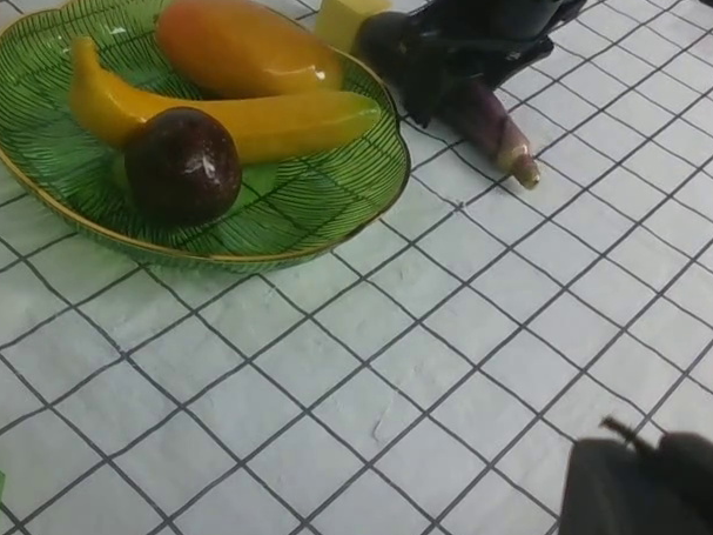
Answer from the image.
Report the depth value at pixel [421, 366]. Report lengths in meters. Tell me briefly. The estimated depth of pixel [421, 366] from the camera is 0.579 meters.
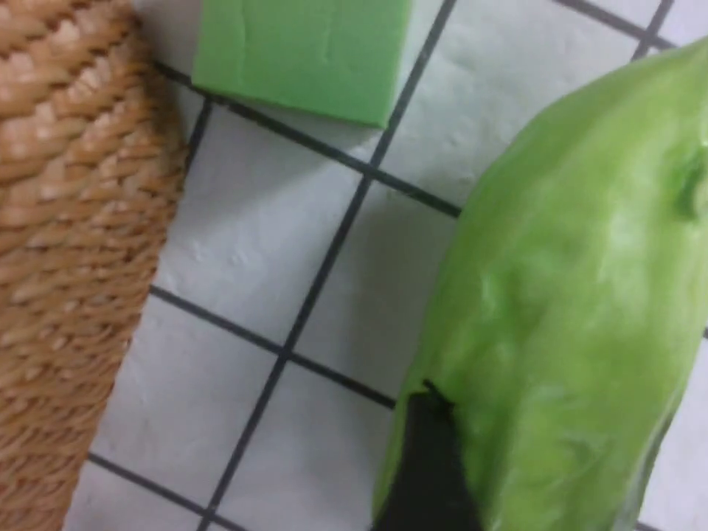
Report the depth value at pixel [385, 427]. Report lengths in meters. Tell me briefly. The estimated depth of pixel [385, 427] from the camera is 0.096 meters.
